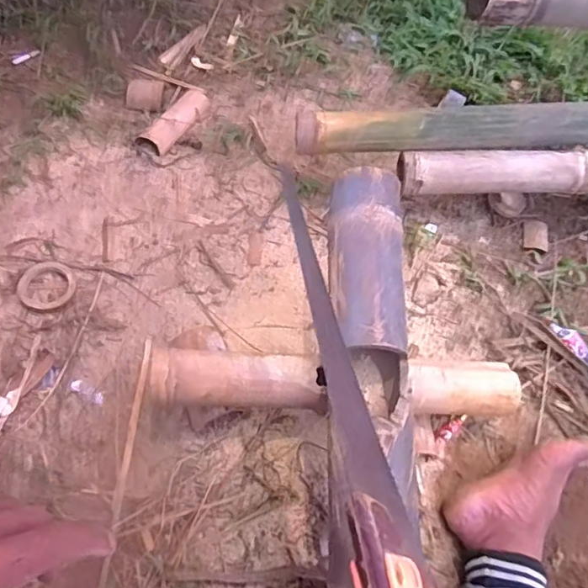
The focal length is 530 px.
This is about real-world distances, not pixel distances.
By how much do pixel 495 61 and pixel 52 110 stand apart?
99.4 centimetres

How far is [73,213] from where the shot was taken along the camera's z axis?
0.888 m

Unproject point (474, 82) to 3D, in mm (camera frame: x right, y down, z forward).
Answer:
(399, -477, 1208)

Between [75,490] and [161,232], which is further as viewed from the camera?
[161,232]

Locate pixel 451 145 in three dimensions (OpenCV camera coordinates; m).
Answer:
(0.264, -0.257, 0.924)

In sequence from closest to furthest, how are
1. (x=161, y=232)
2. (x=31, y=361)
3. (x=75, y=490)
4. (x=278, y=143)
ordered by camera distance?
1. (x=75, y=490)
2. (x=31, y=361)
3. (x=161, y=232)
4. (x=278, y=143)

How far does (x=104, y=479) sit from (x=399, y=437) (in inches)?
14.98

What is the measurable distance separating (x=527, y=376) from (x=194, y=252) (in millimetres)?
562

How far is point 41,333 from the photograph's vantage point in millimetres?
761

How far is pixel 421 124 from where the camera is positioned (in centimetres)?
90.3

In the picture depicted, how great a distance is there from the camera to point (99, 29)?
44.33 inches

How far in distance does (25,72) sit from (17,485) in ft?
2.681

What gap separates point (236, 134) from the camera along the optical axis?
3.400ft

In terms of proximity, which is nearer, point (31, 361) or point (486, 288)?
point (31, 361)

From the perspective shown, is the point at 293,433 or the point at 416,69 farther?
the point at 416,69

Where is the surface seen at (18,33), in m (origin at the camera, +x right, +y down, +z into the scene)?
(-0.607, -0.571, 1.089)

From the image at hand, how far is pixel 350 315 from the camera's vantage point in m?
0.647

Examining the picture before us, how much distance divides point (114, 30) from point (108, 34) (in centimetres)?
2.1

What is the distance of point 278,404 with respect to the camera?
68.3 cm

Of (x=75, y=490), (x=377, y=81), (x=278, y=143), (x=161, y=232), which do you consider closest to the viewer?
(x=75, y=490)

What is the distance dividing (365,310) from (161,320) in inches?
13.21

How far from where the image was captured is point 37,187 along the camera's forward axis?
0.895m

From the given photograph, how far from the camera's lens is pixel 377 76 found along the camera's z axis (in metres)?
1.234
